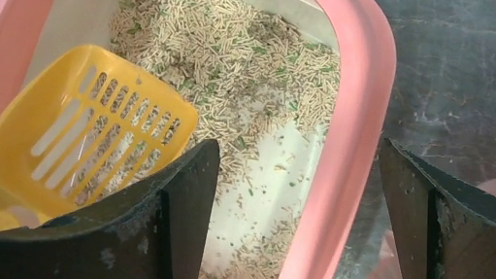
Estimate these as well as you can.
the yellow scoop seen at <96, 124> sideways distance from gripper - 14 centimeters to the left.
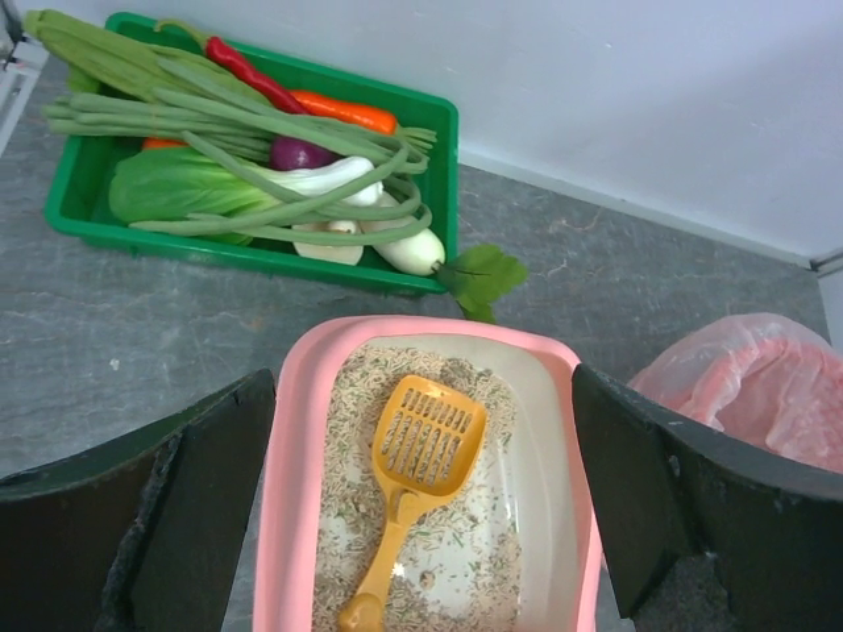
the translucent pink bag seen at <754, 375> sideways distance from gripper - 29 centimeters to the right.
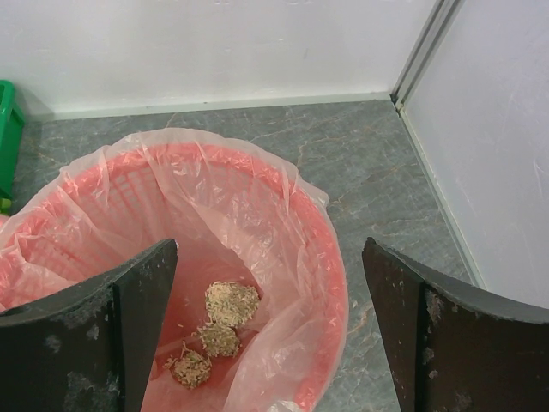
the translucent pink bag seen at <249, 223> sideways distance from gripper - 2 centimeters to the left.
